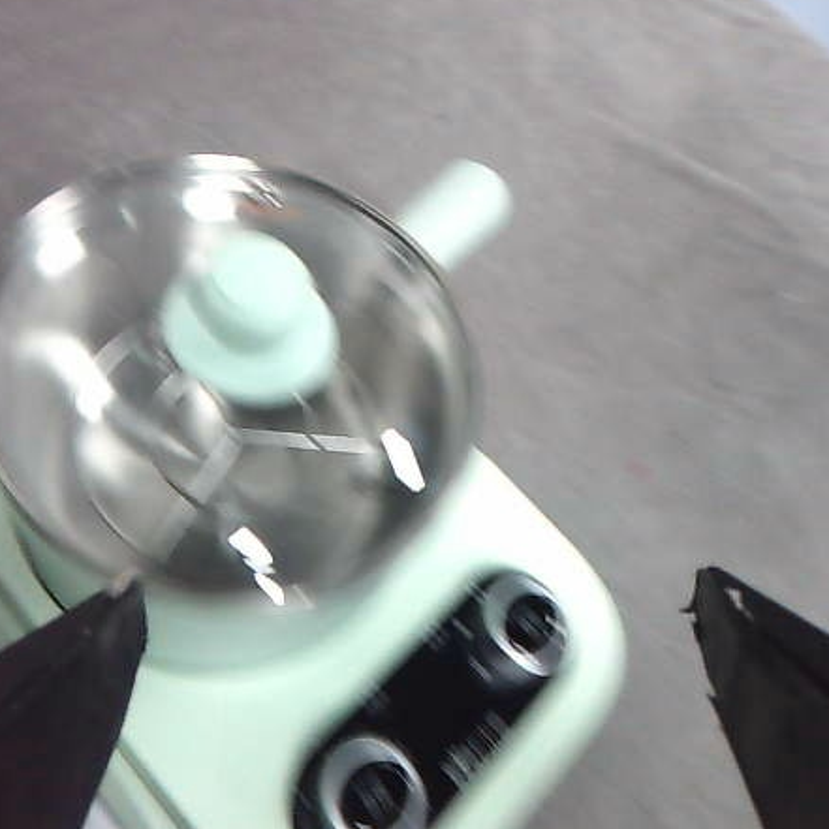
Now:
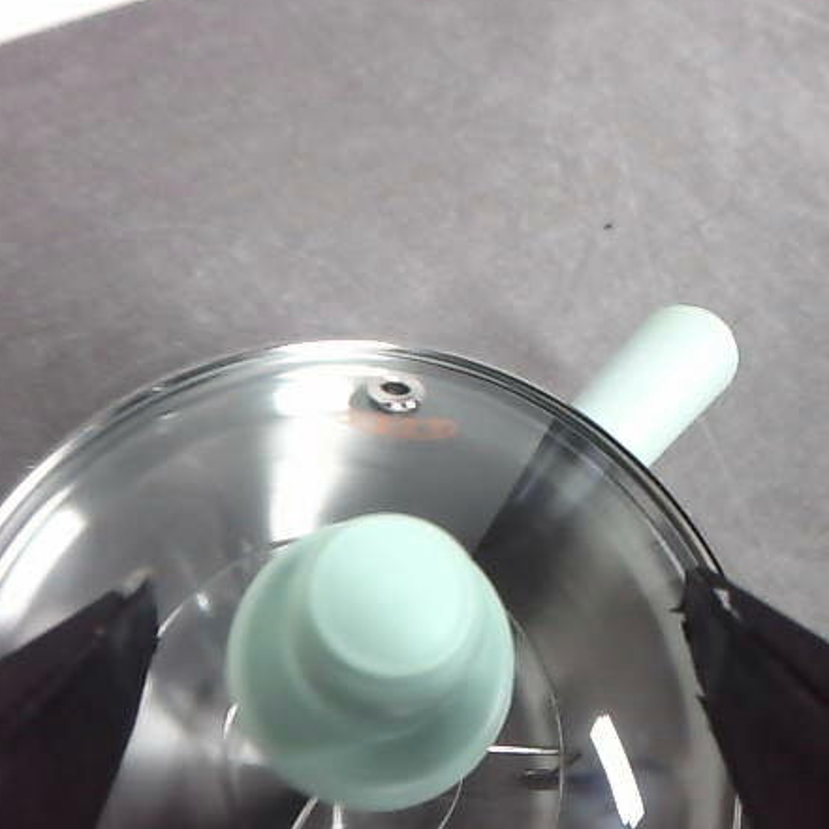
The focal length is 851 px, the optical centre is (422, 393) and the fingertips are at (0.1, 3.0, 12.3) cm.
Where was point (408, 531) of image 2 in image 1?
[272, 252]
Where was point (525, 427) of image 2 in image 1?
[350, 225]
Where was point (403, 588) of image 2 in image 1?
[266, 280]
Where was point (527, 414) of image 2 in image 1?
[352, 218]
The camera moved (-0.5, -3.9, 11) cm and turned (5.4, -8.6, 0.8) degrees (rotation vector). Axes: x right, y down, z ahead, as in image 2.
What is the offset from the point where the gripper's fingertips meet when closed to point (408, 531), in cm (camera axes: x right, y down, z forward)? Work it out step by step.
Match in image 1: (272, 252)
Lens distortion: small
Without the rotation = (272, 252) rotated by (-5.4, 8.6, -0.8) degrees = (401, 336)
Shift in y = 336 - 531 = -195 px
Pixels from centre = 336 - 393 = -57 px
Depth = (focal length * move down - pixels from centre * move ahead) / shift = (851 * (-3.9) - (-57) * 11) / (-195) = (-3318.9 - (-627)) / (-195) = -2691.9 / (-195) = 13.8 cm
Right of the camera = (x - centre x) * depth / focal length = (408 - 422) * 13.8 / 851 = -0.2 cm
Down from the camera = (y - centre y) * depth / focal length = (531 - 393) * 13.8 / 851 = 2.2 cm
Offset = (right, down, depth) - fingertips = (-0.2, 2.2, 13.8) - (0.1, 3.0, 12.3) = (-0.3, -0.8, 1.5) cm
If I closed now, would that point be between the fingertips? no
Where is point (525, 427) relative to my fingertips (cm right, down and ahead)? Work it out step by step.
Match in image 1: (350, 225)
Lens distortion: small
Without the rotation = (350, 225) rotated by (-5.4, 8.6, -0.8) degrees = (476, 307)
Shift in y = 307 - 427 = -120 px
Pixels from centre = 307 - 393 = -86 px
Depth = (focal length * move down - pixels from centre * move ahead) / shift = (851 * (-3.9) - (-86) * 11) / (-120) = (-3318.9 - (-946)) / (-120) = -2372.9 / (-120) = 19.8 cm
Right of the camera = (x - centre x) * depth / focal length = (525 - 422) * 19.8 / 851 = 2.4 cm
Down from the camera = (y - centre y) * depth / focal length = (427 - 393) * 19.8 / 851 = 0.8 cm
Offset = (right, down, depth) - fingertips = (2.4, 0.8, 19.8) - (0.1, 3.0, 12.3) = (2.3, -2.2, 7.5) cm
If I closed now, would that point be between the fingertips? no
